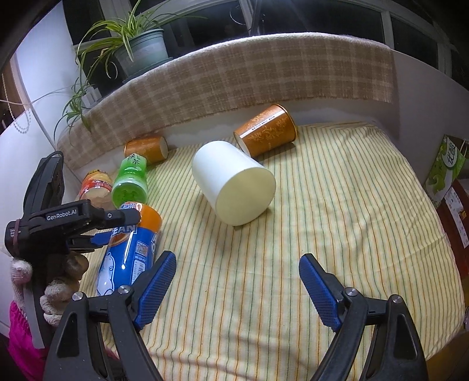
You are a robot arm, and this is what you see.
Does the white cup at (236,185) measure wider than 10 centimetres across? (yes/no)
No.
farther from camera: the striped cloth at (236,314) or the plaid cloth at (240,73)?
The plaid cloth.
Actual length of the white cup at (236,185), please. (in centimeters)
10.9 centimetres.
What's the z-distance of the white cup at (236,185) from the camera in centimeters?
17.3 centimetres.
